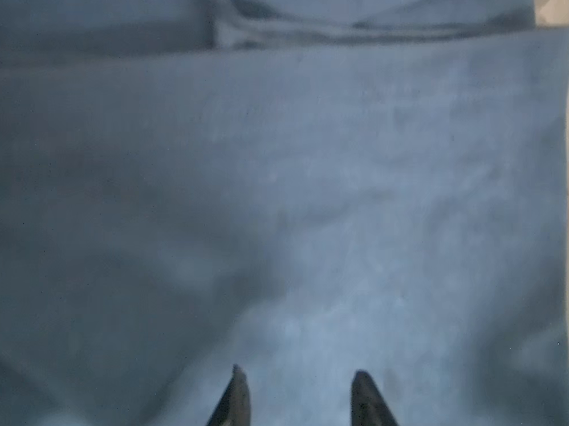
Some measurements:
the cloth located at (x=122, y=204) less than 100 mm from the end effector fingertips yep
